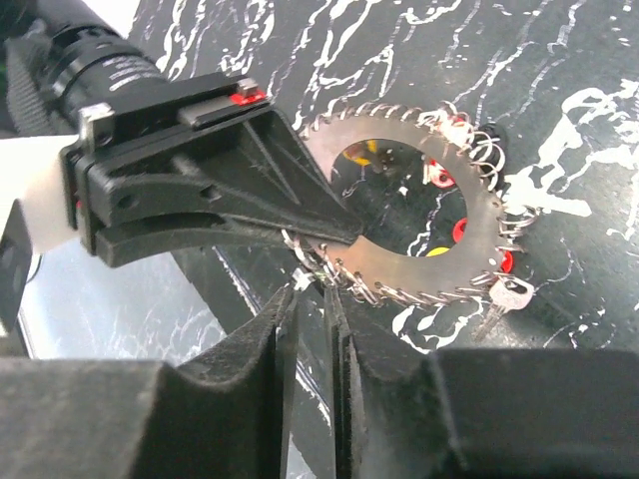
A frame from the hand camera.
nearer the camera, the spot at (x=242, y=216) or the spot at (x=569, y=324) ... spot at (x=242, y=216)
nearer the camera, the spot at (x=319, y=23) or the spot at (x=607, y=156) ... spot at (x=607, y=156)
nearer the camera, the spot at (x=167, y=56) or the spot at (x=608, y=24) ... spot at (x=608, y=24)
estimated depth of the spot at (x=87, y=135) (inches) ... 5.5
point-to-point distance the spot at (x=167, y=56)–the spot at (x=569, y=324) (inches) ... 20.9
